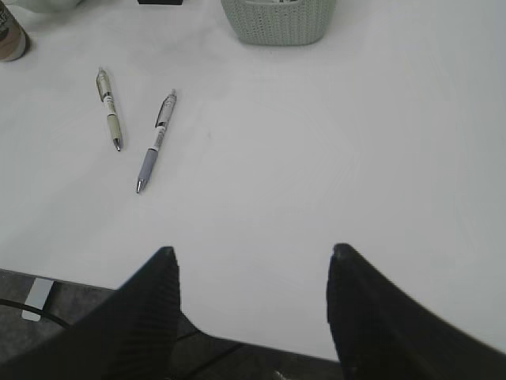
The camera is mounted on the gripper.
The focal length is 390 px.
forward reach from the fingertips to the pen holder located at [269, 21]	41.2 centimeters
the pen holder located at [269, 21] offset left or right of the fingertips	Right by 3.2 centimeters
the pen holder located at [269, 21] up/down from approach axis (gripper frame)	Up by 4.7 centimeters
